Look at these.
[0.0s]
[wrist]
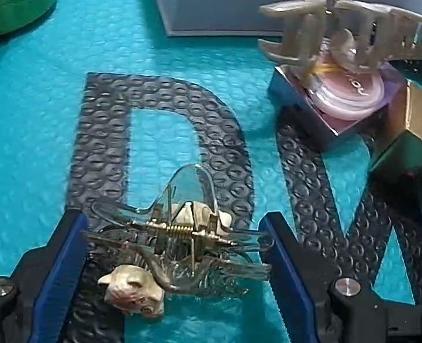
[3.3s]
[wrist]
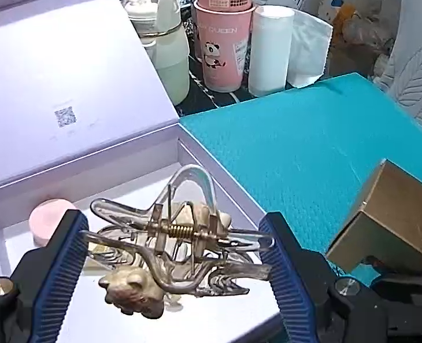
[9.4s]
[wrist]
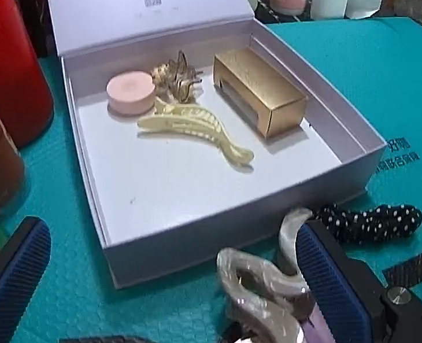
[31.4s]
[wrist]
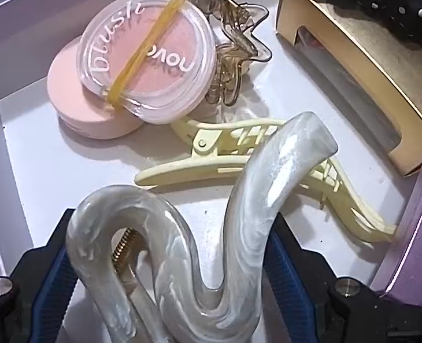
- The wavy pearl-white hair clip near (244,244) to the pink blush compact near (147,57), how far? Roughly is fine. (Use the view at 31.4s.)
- It comes to 8 cm.
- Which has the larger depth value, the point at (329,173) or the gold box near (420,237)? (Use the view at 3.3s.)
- The point at (329,173), by depth.
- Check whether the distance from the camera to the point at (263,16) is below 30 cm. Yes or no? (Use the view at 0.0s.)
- Yes
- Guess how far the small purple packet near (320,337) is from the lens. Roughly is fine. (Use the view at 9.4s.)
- 20 cm.
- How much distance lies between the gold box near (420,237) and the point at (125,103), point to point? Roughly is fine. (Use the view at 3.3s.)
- Close to 30 cm.
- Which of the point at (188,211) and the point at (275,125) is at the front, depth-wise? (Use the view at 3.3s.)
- Going with the point at (188,211).
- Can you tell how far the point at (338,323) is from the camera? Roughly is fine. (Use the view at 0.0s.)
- I'd say 7 cm.
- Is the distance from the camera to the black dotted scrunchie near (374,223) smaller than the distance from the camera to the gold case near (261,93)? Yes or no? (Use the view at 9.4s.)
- Yes
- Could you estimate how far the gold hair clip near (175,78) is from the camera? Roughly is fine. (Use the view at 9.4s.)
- 34 cm or so.
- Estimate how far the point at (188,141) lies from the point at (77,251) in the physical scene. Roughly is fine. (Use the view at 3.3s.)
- Best guess: 27 cm.
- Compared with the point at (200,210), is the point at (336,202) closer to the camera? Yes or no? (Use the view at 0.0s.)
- No
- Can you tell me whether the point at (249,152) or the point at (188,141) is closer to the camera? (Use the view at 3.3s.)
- The point at (188,141) is nearer.
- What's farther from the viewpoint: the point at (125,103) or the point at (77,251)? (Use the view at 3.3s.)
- Looks like the point at (125,103).
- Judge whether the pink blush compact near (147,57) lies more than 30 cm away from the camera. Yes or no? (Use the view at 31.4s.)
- No
